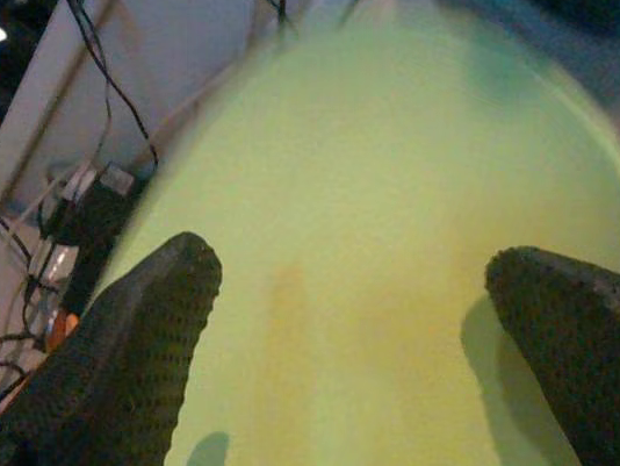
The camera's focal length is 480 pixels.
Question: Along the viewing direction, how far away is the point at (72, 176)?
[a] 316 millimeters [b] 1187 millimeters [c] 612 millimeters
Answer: c

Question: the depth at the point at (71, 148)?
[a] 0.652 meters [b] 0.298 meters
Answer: a

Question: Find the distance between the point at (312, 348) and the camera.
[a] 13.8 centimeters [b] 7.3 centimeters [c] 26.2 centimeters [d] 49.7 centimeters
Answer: a

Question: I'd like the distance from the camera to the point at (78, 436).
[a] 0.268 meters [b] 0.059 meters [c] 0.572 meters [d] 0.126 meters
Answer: b

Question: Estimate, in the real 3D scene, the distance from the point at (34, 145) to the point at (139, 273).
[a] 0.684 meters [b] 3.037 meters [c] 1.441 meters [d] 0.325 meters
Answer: a

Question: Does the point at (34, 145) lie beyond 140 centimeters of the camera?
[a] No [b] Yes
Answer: a

